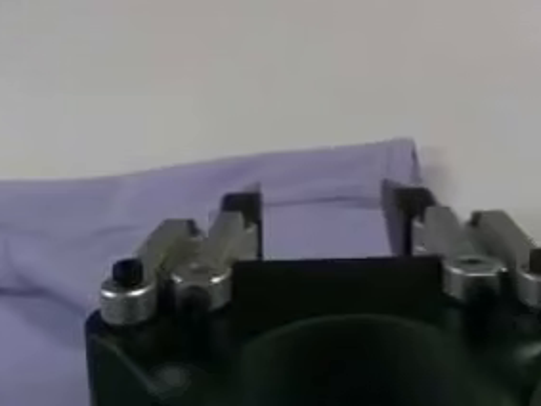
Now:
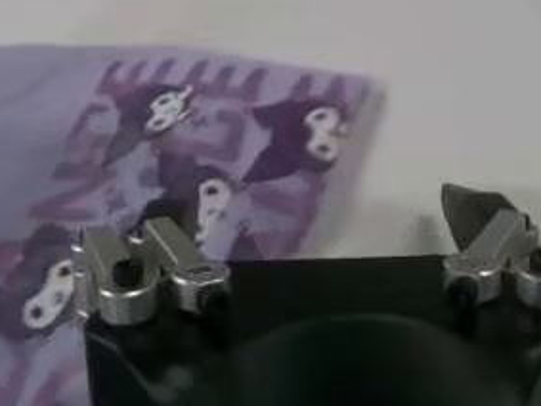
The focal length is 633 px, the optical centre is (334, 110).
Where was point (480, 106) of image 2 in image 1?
[146, 144]
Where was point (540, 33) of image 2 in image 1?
[215, 84]
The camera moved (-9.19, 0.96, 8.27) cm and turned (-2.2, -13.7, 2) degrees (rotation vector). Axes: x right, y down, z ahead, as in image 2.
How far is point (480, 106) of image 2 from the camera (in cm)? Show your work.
Same point in image 1: (146, 144)
Lens distortion: small
With the camera's turn undone = (146, 144) rotated by (2.2, 13.7, -2) degrees = (304, 122)
Shift in x = 304 − 480 = -176 px
Pixels from centre = 304 − 334 = -30 px
Depth = (focal length × move right − pixels from centre × move ahead) / shift = (633 × (-9.19) − (-30) × 8.27) / (-176) = (-5817.27 − (-248.1)) / (-176) = -5569.17 / (-176) = 31.6 cm
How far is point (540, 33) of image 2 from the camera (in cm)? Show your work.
Same point in image 1: (215, 84)
Lens distortion: small
With the camera's turn undone = (215, 84) rotated by (2.2, 13.7, -2) degrees = (366, 62)
Shift in x = 366 − 540 = -174 px
Pixels from centre = 366 − 334 = 32 px
Depth = (focal length × move right − pixels from centre × move ahead) / shift = (633 × (-9.19) − 32 × 8.27) / (-174) = (-5817.27 − 264.64) / (-174) = -6081.91 / (-174) = 35.0 cm
